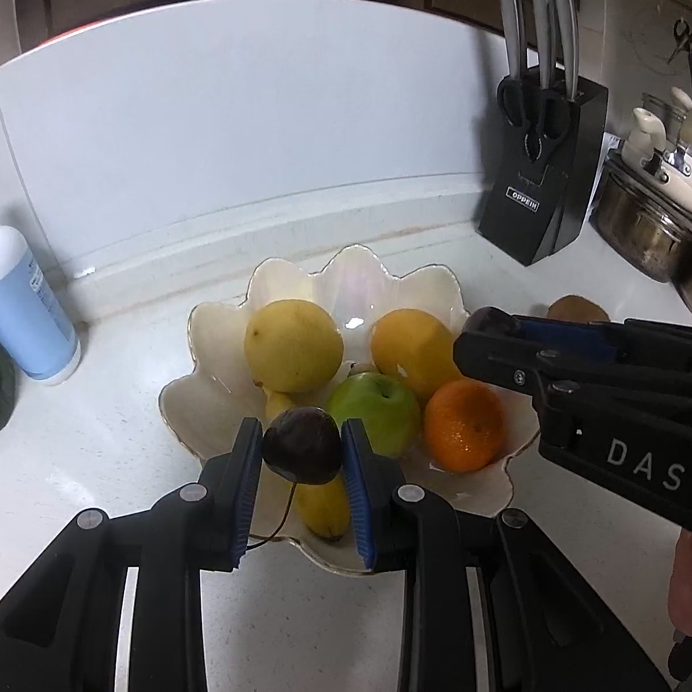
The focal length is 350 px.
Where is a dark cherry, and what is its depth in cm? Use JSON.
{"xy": [303, 447], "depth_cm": 10.9}
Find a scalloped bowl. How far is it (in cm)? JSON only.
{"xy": [215, 329], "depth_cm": 20.0}
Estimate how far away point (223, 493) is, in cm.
7.7
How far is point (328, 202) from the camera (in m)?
0.313
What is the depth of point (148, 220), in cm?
26.1
